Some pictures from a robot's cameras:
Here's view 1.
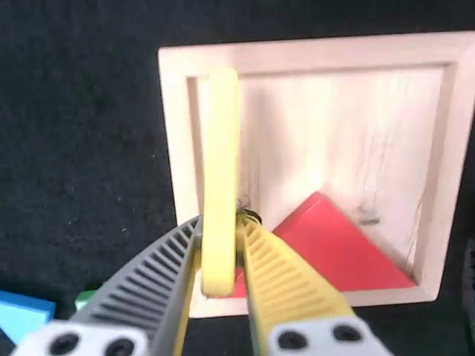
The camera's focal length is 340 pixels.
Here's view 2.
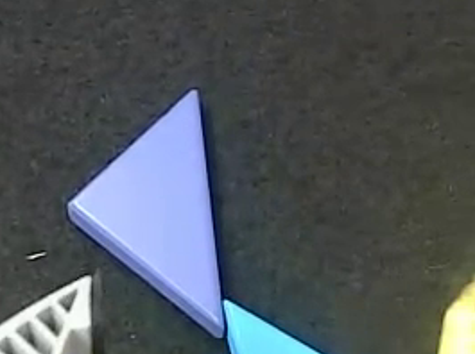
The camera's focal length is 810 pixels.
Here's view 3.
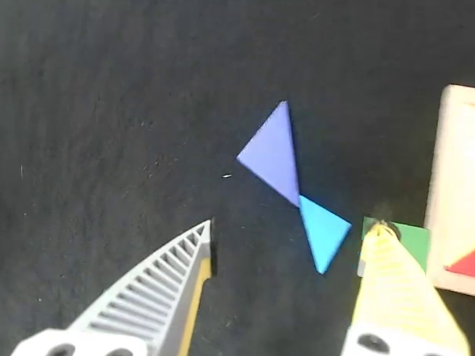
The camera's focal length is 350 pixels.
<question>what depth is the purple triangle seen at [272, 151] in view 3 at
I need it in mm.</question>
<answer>217 mm</answer>
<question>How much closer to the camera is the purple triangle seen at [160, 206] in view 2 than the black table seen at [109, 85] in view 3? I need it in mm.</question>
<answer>38 mm</answer>
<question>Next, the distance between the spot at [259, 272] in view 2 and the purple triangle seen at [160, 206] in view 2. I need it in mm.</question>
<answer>28 mm</answer>
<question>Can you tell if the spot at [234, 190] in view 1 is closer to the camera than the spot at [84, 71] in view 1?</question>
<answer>Yes</answer>
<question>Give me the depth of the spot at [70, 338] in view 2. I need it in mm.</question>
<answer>111 mm</answer>
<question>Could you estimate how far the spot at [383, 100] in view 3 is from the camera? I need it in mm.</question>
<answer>222 mm</answer>
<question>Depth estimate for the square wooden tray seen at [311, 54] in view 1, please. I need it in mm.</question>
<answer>118 mm</answer>
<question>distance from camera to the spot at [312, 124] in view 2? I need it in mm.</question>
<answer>218 mm</answer>
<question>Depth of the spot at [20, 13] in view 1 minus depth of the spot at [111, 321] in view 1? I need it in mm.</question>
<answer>46 mm</answer>
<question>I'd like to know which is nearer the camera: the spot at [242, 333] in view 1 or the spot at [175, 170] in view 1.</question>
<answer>The spot at [175, 170] in view 1</answer>
